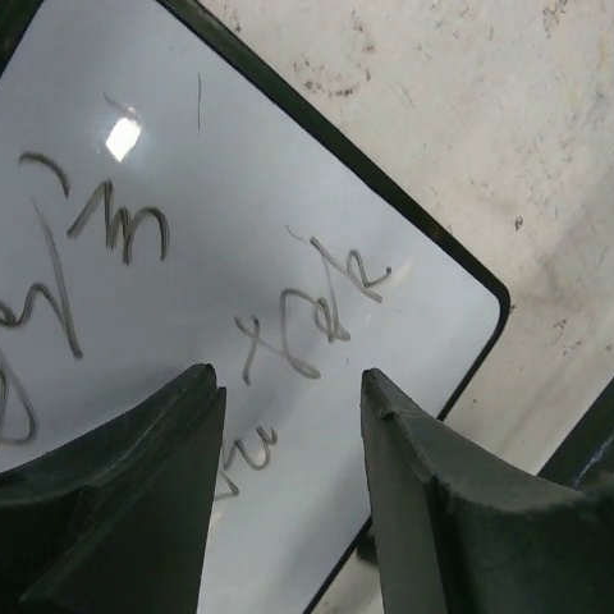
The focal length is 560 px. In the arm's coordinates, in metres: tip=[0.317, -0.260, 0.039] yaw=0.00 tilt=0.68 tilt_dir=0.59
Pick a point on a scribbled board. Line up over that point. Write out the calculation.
Scribbled board: pixel (152, 294)
Where the gripper would land: (250, 340)
Offset right in the image ≈ -0.026 m
Offset up in the image ≈ 0.023 m
Image right, in the arm's axes = (cos(yaw), sin(yaw)) = (cos(0.00), sin(0.00)) = (1.000, 0.000)
Image up, in the arm's axes = (-sin(yaw), cos(yaw)) = (0.000, 1.000)
Move = offset right * image right + offset up * image up = -0.026 * (1.000, 0.000) + 0.023 * (0.000, 1.000) = (-0.026, 0.023) m
Goal = tip + move = (0.317, -0.260) + (-0.026, 0.023) = (0.291, -0.237) m
Distance to move = sqrt((-0.026)^2 + 0.023^2) = 0.035 m
Lined up already (within 0.02 m)? 0.035 >= 0.02, so no
